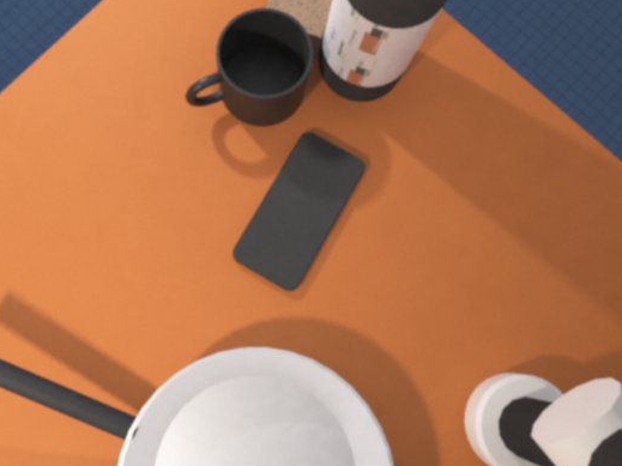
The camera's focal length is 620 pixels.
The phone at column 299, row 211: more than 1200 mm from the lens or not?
no
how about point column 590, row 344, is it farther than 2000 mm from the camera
no
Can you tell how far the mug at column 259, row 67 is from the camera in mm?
approx. 638 mm
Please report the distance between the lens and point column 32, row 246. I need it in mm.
approx. 588 mm
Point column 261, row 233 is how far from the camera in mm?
approx. 606 mm
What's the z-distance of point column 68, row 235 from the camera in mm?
approx. 594 mm
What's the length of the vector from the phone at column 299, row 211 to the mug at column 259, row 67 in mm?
approx. 157 mm
